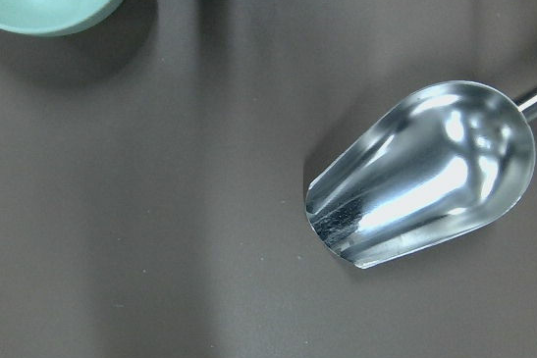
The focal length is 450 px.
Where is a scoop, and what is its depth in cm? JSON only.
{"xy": [444, 165], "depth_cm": 30.4}
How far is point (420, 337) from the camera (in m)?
0.33
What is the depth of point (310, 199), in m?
0.32
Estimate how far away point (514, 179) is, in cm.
29.2
